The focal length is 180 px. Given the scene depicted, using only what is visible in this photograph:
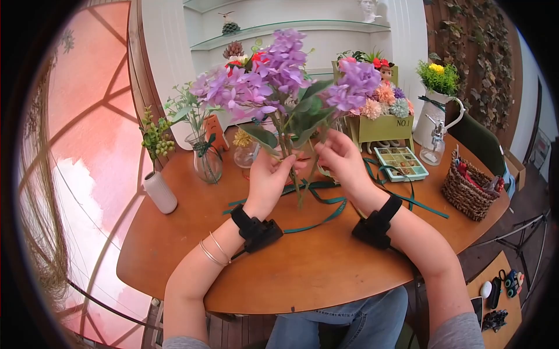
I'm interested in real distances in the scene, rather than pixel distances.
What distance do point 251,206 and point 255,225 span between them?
0.027 meters

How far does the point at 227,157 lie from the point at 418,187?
59.3 centimetres

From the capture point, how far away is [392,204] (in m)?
0.224

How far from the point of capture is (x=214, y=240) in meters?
0.226

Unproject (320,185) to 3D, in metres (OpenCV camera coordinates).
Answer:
(0.068, 0.009, 0.417)

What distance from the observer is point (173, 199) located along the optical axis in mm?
383

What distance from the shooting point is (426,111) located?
17.37 inches

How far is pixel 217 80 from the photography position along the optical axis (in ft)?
0.595

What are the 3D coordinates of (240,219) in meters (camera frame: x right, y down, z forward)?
(-0.071, 0.054, 0.240)

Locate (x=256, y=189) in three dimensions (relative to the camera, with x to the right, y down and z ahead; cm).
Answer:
(-5.0, 1.1, 24.9)

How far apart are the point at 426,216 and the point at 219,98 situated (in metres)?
0.435

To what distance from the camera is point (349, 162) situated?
248mm

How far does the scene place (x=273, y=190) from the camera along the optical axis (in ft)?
0.823

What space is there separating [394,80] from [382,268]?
53.4cm

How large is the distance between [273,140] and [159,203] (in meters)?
0.325

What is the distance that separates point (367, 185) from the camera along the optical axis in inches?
9.25

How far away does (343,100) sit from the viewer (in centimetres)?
23.0

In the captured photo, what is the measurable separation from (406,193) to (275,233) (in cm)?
31.3
